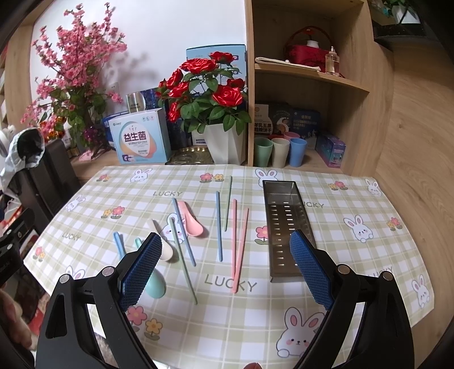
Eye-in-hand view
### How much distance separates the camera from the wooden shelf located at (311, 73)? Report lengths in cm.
38.6

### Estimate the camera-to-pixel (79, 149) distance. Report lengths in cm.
96.9

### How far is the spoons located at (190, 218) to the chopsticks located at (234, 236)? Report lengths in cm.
11.3

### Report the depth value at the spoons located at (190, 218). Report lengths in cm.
40.6

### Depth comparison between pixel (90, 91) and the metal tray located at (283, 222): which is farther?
pixel (90, 91)

